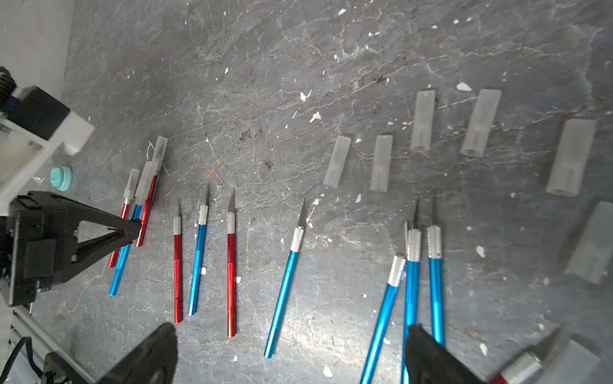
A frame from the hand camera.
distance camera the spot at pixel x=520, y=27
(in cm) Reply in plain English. The depth of the spot at pixel x=520, y=27 is 16.9 centimeters.
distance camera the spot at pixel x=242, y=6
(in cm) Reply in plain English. The depth of the spot at pixel x=242, y=6 is 28.0 centimeters.
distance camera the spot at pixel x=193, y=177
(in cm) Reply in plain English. The depth of the spot at pixel x=193, y=177 is 28.8 centimeters.
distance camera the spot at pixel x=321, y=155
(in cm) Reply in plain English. The depth of the spot at pixel x=321, y=155 is 22.0 centimeters.
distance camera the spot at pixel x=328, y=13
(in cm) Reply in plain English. The depth of the spot at pixel x=328, y=13 is 23.1 centimeters.
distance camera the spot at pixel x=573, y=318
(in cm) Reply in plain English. The depth of the spot at pixel x=573, y=318 is 14.5 centimeters.
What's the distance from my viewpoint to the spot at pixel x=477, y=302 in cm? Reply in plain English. Relative to the camera, the spot at pixel x=477, y=302 sits at a depth of 16.4 centimeters.
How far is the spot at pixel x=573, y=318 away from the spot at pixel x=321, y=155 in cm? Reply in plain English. The segment joining the spot at pixel x=573, y=318 and the spot at pixel x=321, y=155 has a length of 18.4 centimeters.
